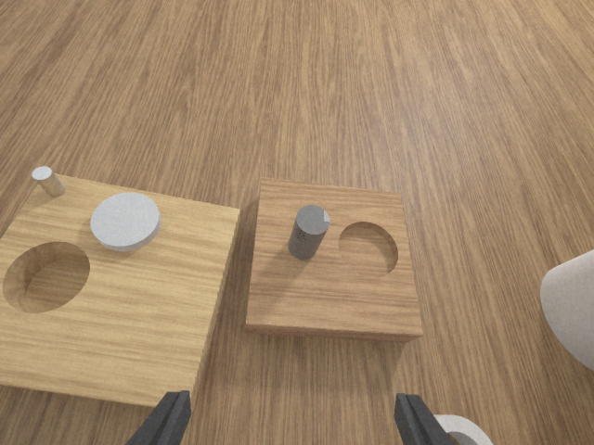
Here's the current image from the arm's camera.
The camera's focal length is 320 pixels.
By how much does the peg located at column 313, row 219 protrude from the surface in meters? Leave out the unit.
0.04
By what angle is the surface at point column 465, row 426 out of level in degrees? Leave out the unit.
1
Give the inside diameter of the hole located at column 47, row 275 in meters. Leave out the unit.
0.04
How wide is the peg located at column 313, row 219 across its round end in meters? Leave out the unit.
0.02
